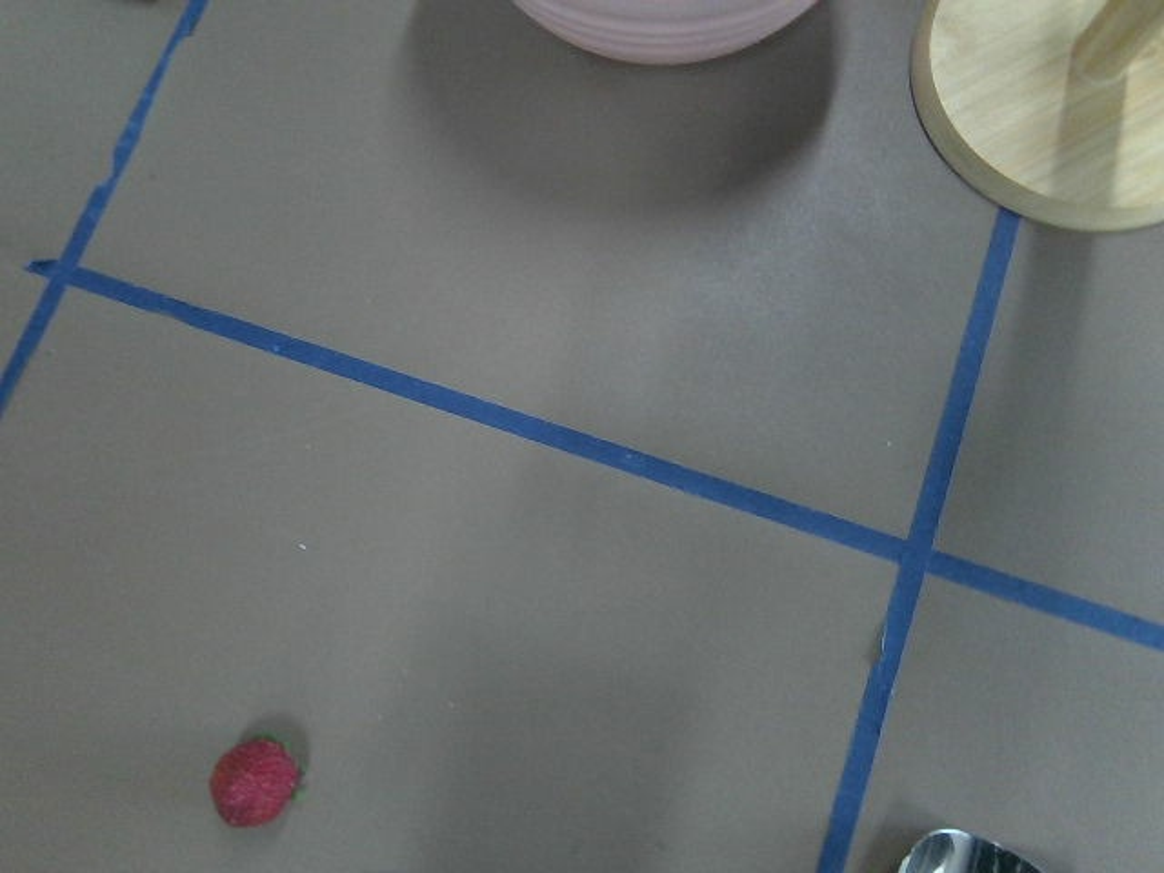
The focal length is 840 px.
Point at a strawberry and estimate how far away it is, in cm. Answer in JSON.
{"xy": [257, 777], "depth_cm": 31.6}
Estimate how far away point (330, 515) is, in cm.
35.8
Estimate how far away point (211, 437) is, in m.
0.369
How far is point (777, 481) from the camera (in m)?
0.350
